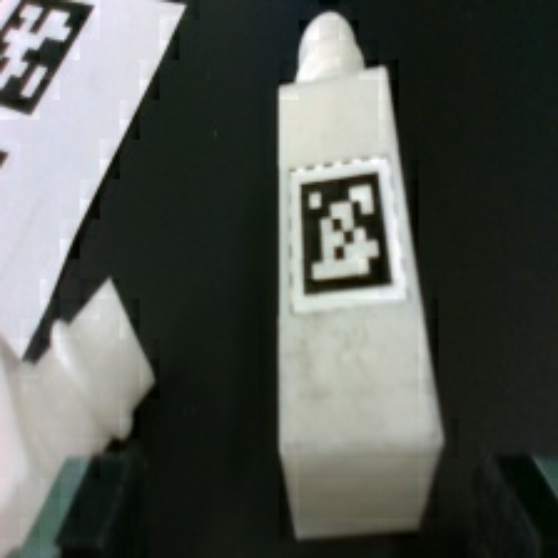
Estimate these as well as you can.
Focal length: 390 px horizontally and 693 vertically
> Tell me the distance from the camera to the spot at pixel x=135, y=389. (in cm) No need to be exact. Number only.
11
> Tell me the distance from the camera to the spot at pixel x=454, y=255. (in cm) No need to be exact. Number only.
12
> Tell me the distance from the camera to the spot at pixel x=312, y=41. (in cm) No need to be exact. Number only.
13
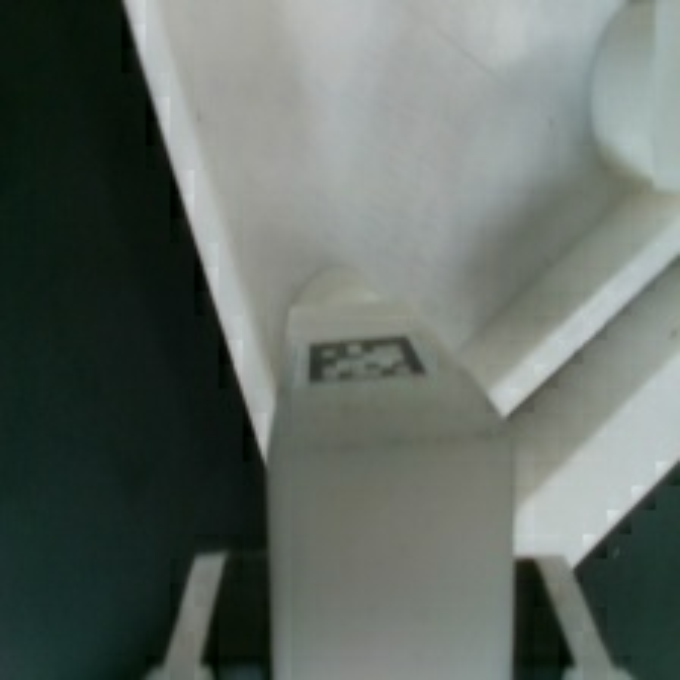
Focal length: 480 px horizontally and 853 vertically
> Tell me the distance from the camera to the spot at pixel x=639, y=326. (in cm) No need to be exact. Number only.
15
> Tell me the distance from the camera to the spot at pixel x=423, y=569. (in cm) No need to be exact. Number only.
6
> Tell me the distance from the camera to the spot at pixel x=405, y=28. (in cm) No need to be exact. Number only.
15
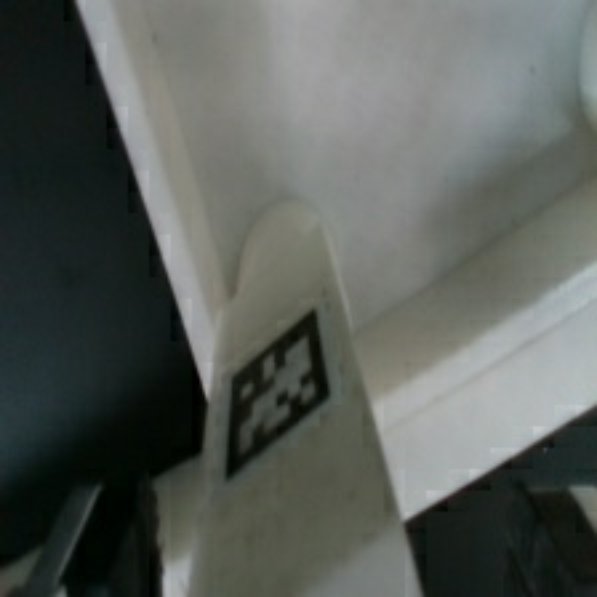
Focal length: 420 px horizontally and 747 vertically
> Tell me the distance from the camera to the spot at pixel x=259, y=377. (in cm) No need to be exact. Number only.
9
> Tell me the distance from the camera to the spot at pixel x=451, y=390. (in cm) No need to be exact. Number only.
12
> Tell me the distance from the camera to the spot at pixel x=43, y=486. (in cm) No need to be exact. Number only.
15
